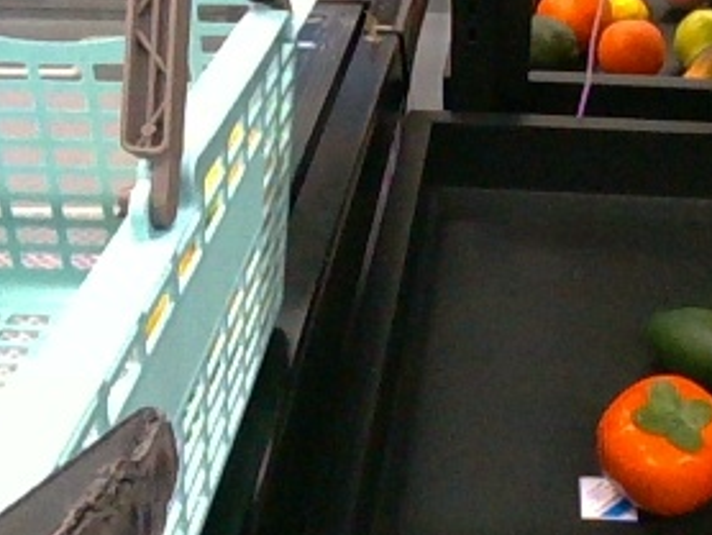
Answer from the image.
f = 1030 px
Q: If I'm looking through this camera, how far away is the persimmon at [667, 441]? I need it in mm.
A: roughly 594 mm
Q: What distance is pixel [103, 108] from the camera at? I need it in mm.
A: roughly 522 mm
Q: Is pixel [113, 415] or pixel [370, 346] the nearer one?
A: pixel [113, 415]
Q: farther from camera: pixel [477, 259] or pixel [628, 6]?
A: pixel [628, 6]
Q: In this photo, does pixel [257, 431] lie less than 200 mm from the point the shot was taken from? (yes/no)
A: no
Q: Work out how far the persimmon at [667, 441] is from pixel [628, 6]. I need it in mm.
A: roughly 816 mm
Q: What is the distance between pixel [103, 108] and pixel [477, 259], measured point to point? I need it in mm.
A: roughly 415 mm
